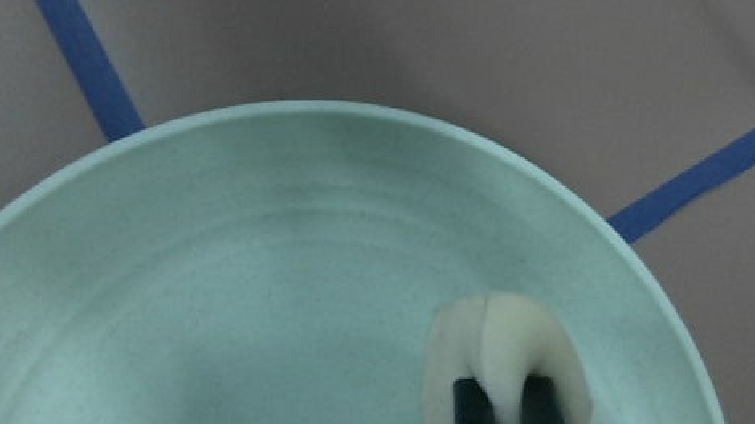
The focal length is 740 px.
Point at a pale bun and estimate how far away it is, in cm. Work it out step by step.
Pixel: (492, 334)
Edge pixels: (424, 374), (584, 372)
Size in the image = √((584 − 424)² + (374 − 372)²) = 160 px
Actual size ≈ 3.7 cm
Distance = focal length × actual size / size in the image = 740 × 3.7 / 160 = 17.1 cm
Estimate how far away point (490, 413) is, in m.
0.142
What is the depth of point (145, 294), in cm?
18.4
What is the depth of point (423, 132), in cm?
19.1
